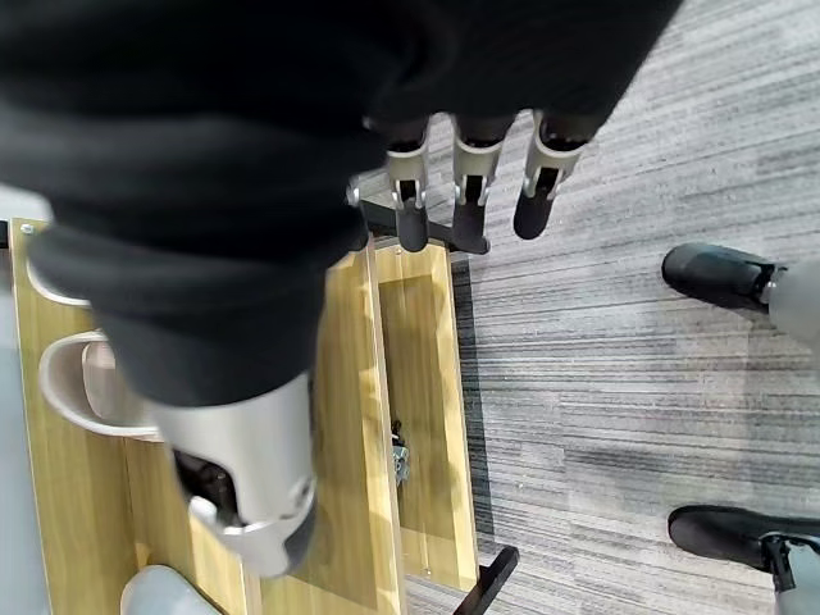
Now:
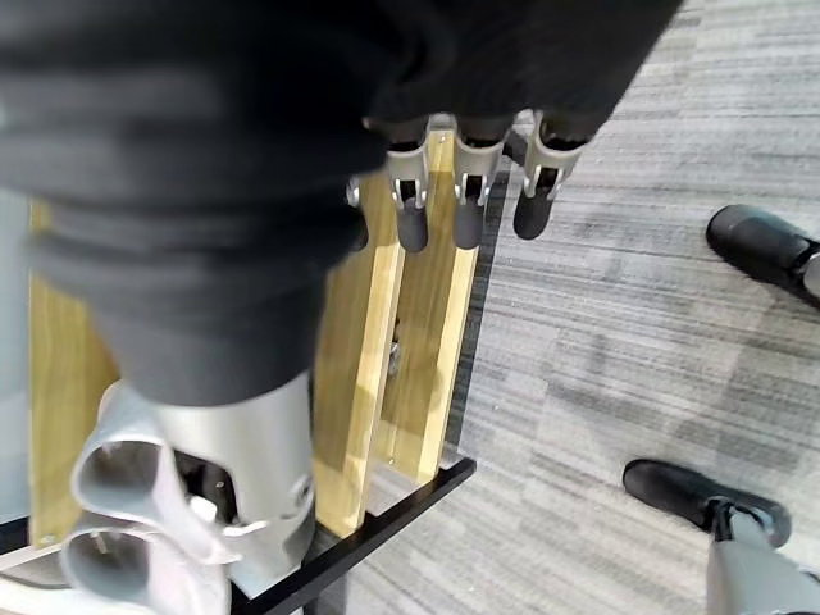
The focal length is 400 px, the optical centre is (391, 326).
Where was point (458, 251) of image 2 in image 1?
[438, 343]
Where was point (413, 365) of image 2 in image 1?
[424, 470]
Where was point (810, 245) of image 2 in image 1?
[762, 268]
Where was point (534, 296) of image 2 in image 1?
[524, 365]
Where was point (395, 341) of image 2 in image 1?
[399, 448]
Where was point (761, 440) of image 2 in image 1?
[790, 462]
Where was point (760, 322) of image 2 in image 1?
[744, 345]
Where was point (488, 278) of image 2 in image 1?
[476, 358]
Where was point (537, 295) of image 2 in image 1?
[526, 363]
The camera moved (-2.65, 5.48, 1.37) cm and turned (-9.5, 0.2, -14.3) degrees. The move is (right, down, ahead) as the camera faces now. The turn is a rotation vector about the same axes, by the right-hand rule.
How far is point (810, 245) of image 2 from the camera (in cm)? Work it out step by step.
Match in image 1: (762, 268)
Lens distortion: small
Corrected for the turn = (762, 268) rotated by (9.5, -0.2, 14.3) degrees = (777, 296)
Disparity in y = 296 - 245 = 51 px
Pixels from centre = 296 - 326 = -30 px
Depth = (focal length * move down - pixels from centre * move ahead) / disparity = (400 * 5.48 - (-30) * 1.37) / 51 = (2192 - (-41.1)) / 51 = 2233.1 / 51 = 43.8 cm
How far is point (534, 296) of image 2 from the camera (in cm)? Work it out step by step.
Match in image 1: (524, 365)
Lens distortion: small
Corrected for the turn = (524, 365) rotated by (9.5, -0.2, 14.3) degrees = (516, 330)
Disparity in y = 330 - 296 = 34 px
Pixels from centre = 330 - 326 = 4 px
Depth = (focal length * move down - pixels from centre * move ahead) / disparity = (400 * 5.48 - 4 * 1.37) / 34 = (2192 - 5.48) / 34 = 2186.52 / 34 = 64.3 cm
